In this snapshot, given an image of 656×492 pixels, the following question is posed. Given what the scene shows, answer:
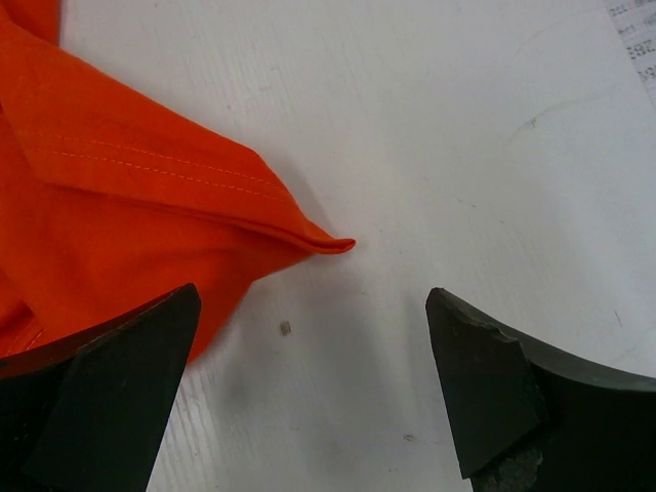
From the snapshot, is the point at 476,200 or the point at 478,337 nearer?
the point at 478,337

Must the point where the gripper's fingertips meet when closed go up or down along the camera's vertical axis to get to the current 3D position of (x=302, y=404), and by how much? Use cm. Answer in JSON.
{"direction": "down", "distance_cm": 5.1}

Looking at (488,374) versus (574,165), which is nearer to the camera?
(488,374)

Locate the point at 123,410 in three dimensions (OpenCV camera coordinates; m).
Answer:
(-0.050, 0.039, 0.097)

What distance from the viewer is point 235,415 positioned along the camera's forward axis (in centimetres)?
17.7

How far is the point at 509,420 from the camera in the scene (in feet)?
0.276

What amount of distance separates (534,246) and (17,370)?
0.199 metres

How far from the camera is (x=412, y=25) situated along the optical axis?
21.1 cm

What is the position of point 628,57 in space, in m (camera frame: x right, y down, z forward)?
(0.161, -0.104, 0.213)

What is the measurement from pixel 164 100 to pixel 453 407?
0.189 metres

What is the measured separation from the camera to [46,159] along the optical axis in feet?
0.512

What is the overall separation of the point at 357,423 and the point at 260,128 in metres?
0.147

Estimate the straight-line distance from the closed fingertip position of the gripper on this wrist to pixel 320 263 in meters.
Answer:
0.042

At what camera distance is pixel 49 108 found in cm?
15.4

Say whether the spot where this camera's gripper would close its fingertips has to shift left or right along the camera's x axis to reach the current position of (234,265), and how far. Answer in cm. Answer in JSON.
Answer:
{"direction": "left", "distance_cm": 3.3}

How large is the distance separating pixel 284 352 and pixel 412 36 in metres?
0.174

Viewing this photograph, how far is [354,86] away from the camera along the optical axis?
0.204 metres

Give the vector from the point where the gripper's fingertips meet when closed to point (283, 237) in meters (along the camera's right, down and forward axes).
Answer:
(-0.011, -0.022, 0.007)

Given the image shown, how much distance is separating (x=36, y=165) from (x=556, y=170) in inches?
9.25

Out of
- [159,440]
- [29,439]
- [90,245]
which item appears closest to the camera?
[29,439]

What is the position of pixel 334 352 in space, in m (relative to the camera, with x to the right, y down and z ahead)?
(0.003, 0.045, 0.183)

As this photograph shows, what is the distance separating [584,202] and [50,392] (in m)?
0.224

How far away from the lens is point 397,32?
21.0 cm

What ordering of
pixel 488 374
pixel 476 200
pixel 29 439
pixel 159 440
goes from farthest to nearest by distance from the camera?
1. pixel 476 200
2. pixel 159 440
3. pixel 488 374
4. pixel 29 439

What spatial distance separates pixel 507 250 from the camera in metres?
0.193

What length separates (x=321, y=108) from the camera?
202 mm

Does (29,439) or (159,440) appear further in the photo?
(159,440)
